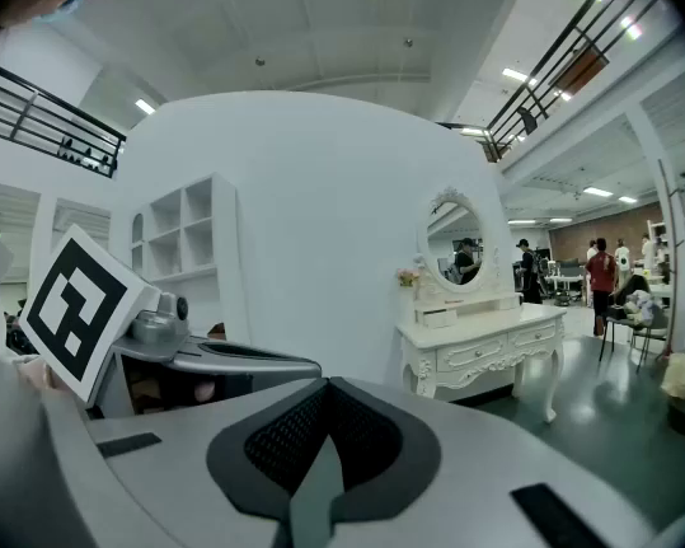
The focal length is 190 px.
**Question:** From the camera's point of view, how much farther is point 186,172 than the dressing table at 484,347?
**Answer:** 52 cm

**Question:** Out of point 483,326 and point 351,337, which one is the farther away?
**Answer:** point 351,337

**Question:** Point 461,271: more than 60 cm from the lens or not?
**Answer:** yes

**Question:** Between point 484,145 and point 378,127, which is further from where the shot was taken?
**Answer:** point 484,145

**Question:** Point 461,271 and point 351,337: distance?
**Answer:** 88 cm

